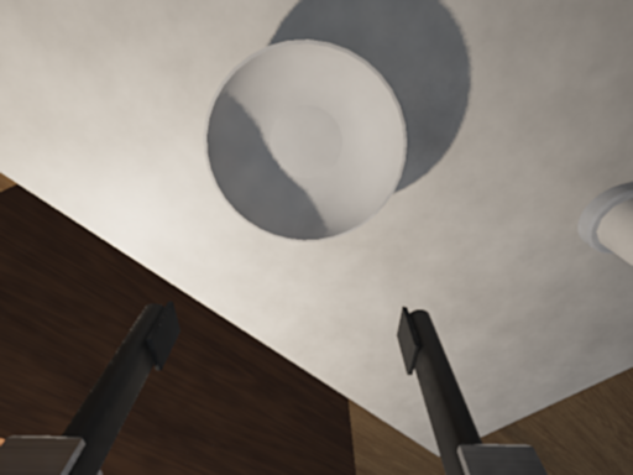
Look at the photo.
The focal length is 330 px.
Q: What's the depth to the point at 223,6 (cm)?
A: 31.1
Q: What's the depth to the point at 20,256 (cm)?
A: 57.8
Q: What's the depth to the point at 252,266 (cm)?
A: 45.8
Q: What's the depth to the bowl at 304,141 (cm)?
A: 37.0
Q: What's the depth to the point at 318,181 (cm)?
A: 39.3
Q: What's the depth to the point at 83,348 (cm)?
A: 55.9
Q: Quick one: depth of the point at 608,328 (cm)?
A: 52.7
